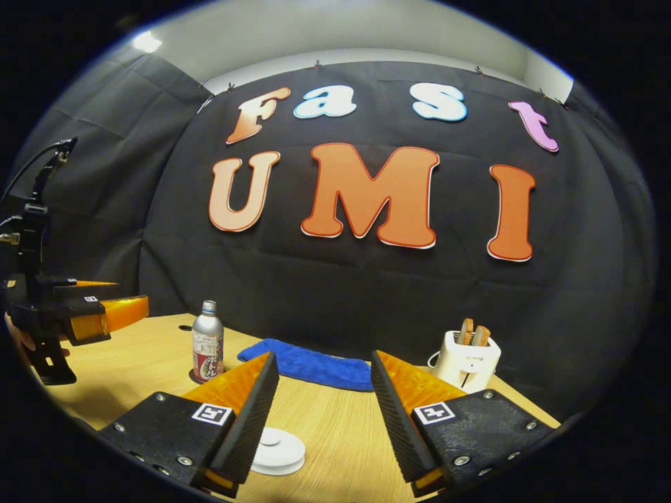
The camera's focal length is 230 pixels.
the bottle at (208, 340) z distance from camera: 30.8 cm
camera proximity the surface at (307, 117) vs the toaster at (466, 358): the toaster at (466, 358)
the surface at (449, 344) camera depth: 36.4 cm
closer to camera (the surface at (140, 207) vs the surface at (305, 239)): the surface at (305, 239)
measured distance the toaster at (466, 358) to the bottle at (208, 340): 44.5 cm
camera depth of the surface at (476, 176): 47.5 cm
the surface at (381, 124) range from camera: 59.2 cm
